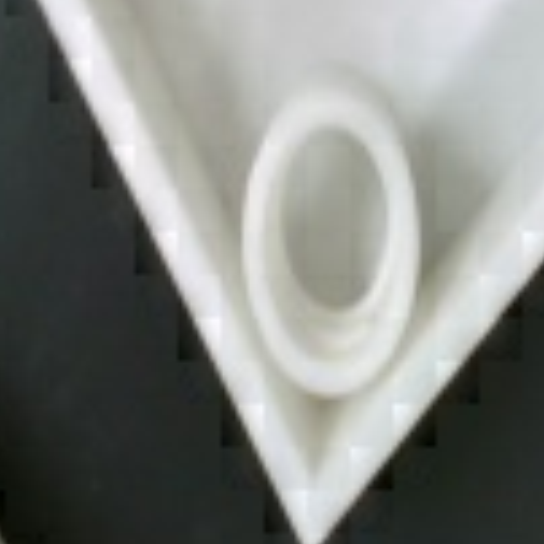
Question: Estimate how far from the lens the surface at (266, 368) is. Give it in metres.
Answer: 0.162 metres.

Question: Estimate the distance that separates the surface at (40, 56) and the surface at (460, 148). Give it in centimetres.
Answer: 8.7 centimetres.

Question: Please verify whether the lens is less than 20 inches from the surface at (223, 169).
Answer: Yes.

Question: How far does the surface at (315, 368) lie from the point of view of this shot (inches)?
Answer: 6.2 inches.

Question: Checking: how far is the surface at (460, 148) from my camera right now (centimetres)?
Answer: 17.8 centimetres.

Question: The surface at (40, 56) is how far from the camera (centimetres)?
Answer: 18.6 centimetres.

